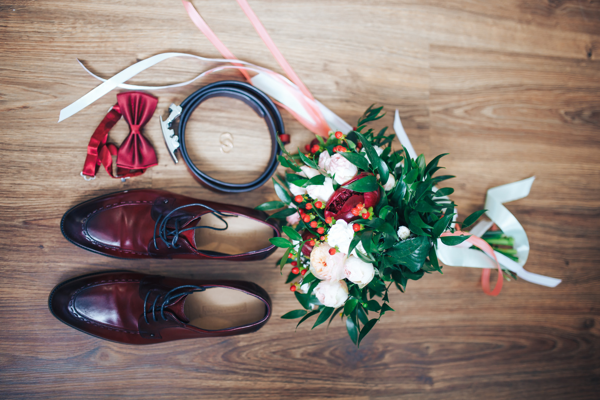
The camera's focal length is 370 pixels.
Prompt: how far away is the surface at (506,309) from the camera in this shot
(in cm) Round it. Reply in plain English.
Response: It's roughly 63 centimeters from the lens.

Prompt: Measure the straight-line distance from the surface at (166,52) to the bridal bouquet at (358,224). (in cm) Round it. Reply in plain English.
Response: That's roughly 39 centimeters.

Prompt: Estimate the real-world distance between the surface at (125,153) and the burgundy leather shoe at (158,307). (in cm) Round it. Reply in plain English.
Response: Around 22 centimeters.

